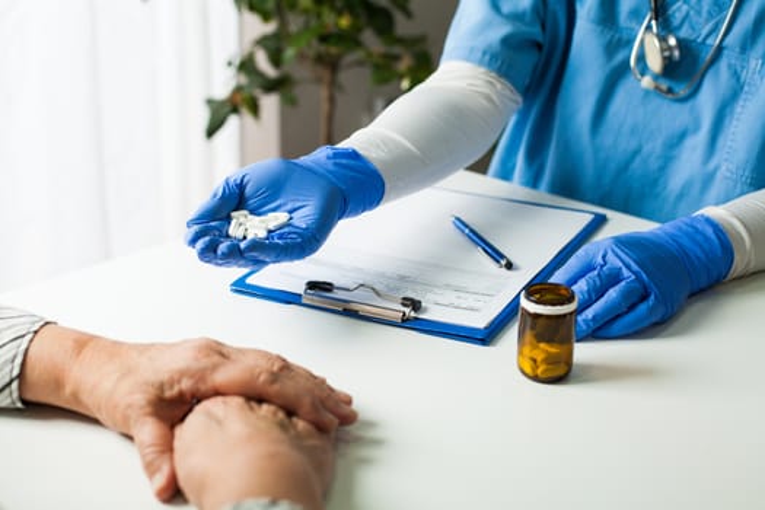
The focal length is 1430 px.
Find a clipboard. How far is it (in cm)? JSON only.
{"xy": [429, 263], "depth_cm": 128.8}
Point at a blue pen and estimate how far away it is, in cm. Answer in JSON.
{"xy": [483, 244], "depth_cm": 131.9}
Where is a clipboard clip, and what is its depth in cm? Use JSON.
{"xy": [359, 306], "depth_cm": 120.1}
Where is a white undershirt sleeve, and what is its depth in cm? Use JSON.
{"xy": [436, 127], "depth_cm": 141.6}
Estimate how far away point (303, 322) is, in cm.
119.4
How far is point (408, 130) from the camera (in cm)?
139.3
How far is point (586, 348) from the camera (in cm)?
116.7
